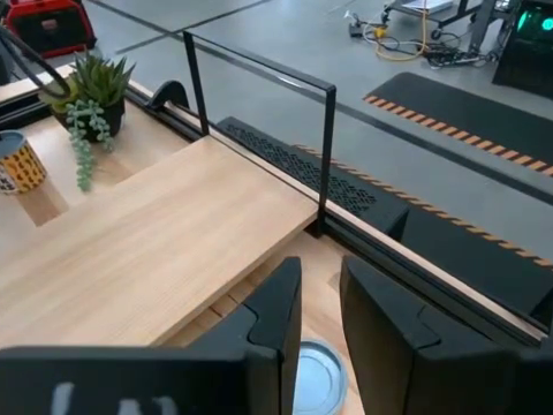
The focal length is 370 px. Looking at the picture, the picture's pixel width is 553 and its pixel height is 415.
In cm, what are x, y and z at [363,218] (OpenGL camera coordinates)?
(18.9, -2.4, -80.7)

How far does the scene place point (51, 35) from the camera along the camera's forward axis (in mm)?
2607

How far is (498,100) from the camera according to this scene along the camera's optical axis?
2.268 meters

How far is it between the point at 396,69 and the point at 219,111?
4.292 ft

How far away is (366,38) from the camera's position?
3.050 metres

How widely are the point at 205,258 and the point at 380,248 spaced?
178 mm

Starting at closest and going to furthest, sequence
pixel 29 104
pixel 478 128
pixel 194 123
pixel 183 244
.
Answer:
pixel 183 244 → pixel 194 123 → pixel 29 104 → pixel 478 128

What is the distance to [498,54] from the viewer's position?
8.369ft

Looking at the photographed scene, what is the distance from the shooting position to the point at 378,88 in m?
2.458

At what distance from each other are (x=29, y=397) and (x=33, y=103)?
2.498ft

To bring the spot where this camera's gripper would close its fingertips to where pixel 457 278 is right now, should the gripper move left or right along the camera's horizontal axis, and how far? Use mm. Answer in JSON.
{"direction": "right", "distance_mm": 170}

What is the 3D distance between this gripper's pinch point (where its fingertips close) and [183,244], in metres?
0.276

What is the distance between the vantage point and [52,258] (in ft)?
1.181

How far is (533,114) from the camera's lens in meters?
2.133

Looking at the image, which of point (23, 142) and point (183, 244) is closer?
point (183, 244)

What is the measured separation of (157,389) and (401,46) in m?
3.304

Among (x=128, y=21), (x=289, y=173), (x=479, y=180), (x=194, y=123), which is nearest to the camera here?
(x=194, y=123)

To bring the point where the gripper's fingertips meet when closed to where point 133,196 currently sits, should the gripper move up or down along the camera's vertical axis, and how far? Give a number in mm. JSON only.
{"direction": "up", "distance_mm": 31}

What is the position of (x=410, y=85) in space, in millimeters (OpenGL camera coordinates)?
(891, 806, -2448)

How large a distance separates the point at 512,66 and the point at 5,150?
2743 millimetres

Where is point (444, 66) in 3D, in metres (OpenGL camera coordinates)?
(1.207, 1.015, -2.643)

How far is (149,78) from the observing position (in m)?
2.624

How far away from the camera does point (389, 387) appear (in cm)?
7.6

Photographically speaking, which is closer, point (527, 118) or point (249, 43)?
point (527, 118)

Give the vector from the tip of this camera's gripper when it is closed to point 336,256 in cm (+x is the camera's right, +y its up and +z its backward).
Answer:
(5.2, -3.4, -29.1)

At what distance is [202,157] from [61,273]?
0.199 meters

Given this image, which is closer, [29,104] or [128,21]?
[29,104]
